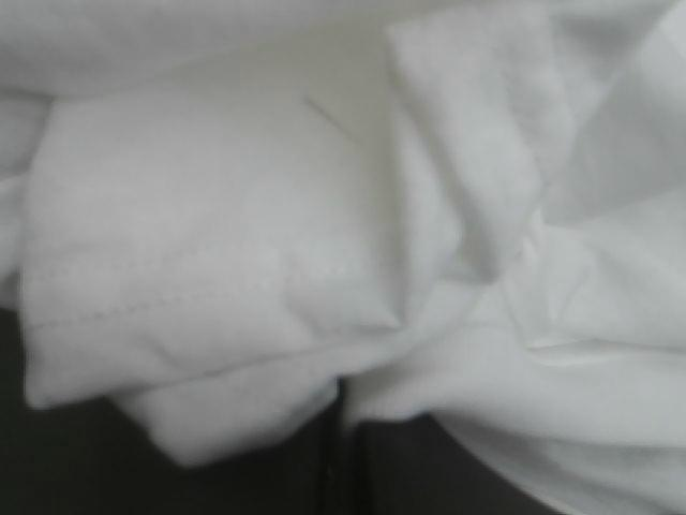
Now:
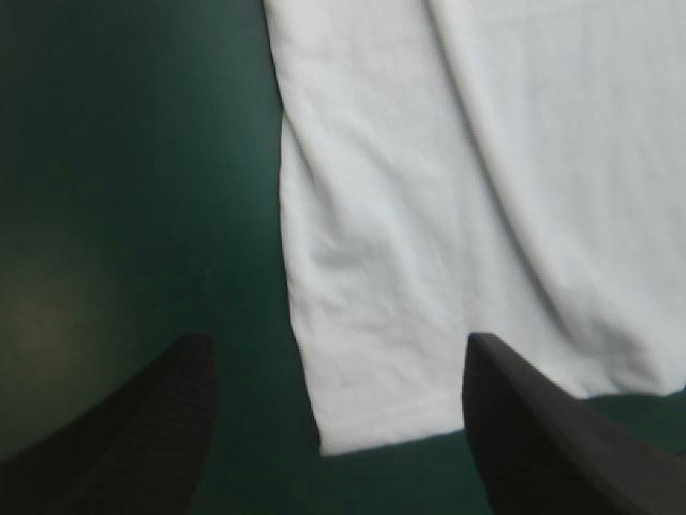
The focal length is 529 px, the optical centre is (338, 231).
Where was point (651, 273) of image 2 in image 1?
out of view
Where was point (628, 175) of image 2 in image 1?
out of view
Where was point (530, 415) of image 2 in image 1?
on the gripper
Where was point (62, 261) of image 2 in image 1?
out of view
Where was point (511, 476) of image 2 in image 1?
on the gripper
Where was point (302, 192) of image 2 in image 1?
out of view
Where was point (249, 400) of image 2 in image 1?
out of view
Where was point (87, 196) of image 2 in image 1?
out of view
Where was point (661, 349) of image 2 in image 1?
out of view
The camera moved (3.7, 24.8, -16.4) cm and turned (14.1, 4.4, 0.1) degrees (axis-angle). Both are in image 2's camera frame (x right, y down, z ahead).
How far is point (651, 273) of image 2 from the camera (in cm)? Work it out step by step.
Match in image 1: out of view, so can't triangulate
Estimated depth: about 28.5 cm
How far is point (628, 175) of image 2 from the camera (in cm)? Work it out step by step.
Match in image 1: out of view, so can't triangulate
Estimated depth: about 27.6 cm
